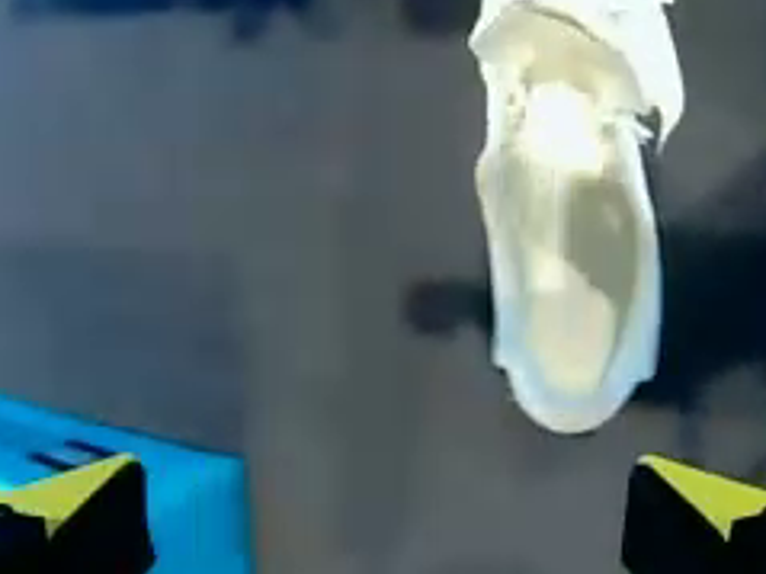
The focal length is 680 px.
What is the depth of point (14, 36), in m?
0.54
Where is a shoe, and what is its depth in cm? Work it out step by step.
Pixel: (565, 200)
Edge pixels: (474, 164), (647, 156)
Apparent span = √((647 − 474)² + (164 − 156)²) = 173 px
Real span ≈ 7.5 cm
Distance = focal length × real span / apparent span = 680 × 7.5 / 173 = 29.5 cm
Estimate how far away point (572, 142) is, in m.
0.28
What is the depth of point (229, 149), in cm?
45.8
